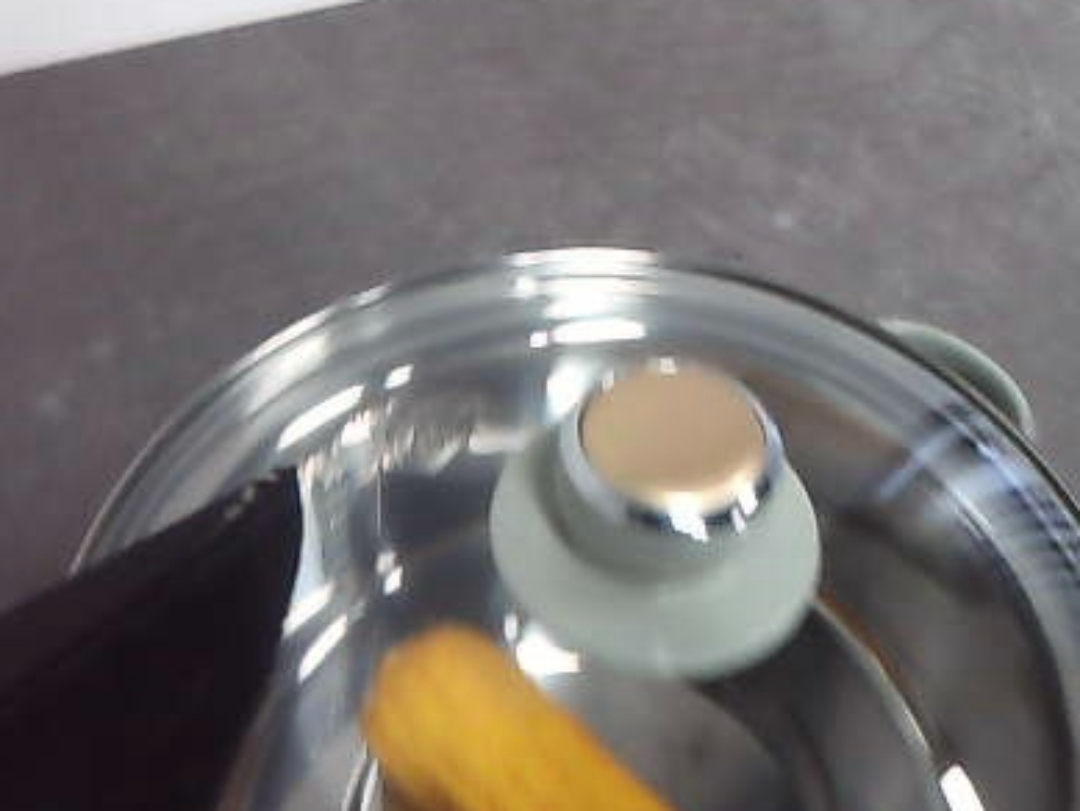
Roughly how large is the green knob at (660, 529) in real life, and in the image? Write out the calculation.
True size ≈ 6.3 cm
Endpoints: (567, 418), (766, 654)
Size in pixels = √((766 − 567)² + (654 − 418)²) = 309 px
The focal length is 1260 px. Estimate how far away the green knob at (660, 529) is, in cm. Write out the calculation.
Distance = focal length × true size ÷ size in pixels = 1260 × 6.3 ÷ 309 = 25.7 cm
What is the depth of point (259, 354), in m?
0.34
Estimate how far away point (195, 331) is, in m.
0.53
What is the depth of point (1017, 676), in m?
0.32
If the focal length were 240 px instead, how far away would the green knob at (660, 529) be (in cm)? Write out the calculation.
Distance = focal length × true size ÷ size in pixels = 240 × 6.3 ÷ 309 = 4.9 cm
